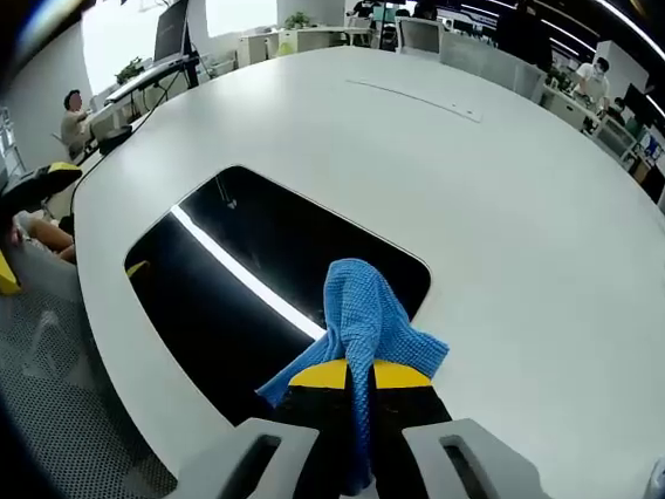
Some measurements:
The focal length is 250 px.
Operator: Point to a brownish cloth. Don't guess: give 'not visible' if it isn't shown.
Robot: not visible
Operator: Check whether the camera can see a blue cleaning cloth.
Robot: yes
